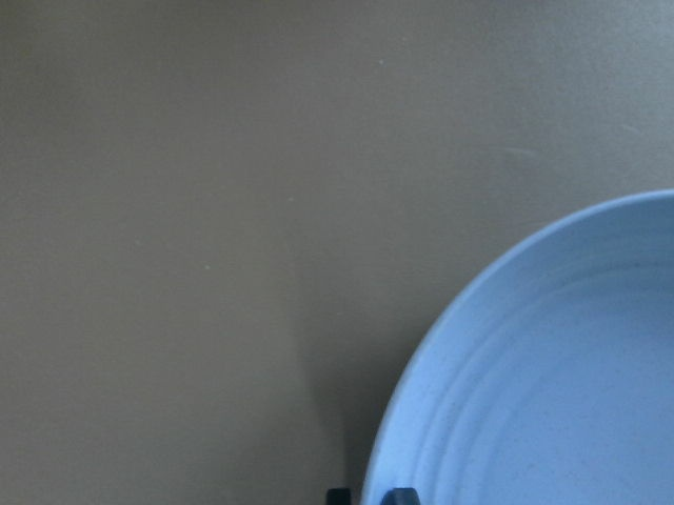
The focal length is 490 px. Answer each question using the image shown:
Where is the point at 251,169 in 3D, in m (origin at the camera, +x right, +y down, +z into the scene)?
(-0.030, -0.029, 0.168)

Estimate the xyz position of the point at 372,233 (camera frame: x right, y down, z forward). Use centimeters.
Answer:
(1.2, -0.8, 16.8)

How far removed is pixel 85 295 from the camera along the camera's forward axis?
0.161 m

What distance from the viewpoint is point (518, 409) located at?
157 mm

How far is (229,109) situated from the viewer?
6.70 inches

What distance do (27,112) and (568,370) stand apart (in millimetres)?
201

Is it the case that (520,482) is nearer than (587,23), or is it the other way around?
(520,482)

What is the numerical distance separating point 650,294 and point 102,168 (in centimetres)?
18.9

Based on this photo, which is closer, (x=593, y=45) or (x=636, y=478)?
(x=636, y=478)

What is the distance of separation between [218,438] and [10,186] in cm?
10.9

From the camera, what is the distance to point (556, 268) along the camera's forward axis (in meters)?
0.162

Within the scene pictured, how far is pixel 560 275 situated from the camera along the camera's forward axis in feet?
0.533

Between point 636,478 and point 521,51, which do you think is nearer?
point 636,478

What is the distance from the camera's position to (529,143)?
174mm

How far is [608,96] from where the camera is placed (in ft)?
0.583

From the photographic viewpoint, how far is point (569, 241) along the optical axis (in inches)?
6.31

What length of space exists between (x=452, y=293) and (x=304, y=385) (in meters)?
0.059

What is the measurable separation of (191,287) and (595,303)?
0.135 meters

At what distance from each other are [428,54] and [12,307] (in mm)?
166

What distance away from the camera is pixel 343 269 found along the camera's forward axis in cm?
16.6

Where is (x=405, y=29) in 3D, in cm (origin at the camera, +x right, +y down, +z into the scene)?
(2.5, -8.1, 17.6)
